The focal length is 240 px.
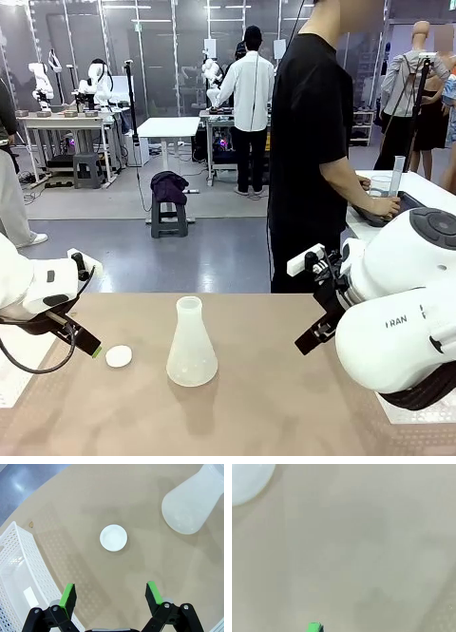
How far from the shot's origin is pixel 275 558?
0.865 ft

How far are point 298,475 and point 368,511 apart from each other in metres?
0.097

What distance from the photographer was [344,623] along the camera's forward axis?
0.819 ft

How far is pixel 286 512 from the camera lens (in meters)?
0.274

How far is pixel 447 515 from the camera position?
10.80 inches

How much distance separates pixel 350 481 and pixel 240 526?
141mm

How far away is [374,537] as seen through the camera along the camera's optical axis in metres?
0.268

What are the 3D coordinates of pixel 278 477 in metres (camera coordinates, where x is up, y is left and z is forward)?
(0.086, 0.083, 0.283)

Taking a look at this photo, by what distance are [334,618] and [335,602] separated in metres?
0.017

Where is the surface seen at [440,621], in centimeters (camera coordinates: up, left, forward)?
(-8.3, -10.8, 24.9)

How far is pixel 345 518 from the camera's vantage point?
27.2cm

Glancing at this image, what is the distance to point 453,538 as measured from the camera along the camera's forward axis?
0.268 meters

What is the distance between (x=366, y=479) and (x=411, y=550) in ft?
0.332

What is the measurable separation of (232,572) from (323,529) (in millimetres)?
118

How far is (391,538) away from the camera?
0.879 ft

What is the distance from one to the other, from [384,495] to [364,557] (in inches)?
3.06

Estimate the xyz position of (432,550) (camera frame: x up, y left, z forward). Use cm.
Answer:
(-0.2, -10.1, 26.5)

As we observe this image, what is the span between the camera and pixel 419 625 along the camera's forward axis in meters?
0.248

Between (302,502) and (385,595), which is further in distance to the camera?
(302,502)

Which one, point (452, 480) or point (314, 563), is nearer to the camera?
point (314, 563)
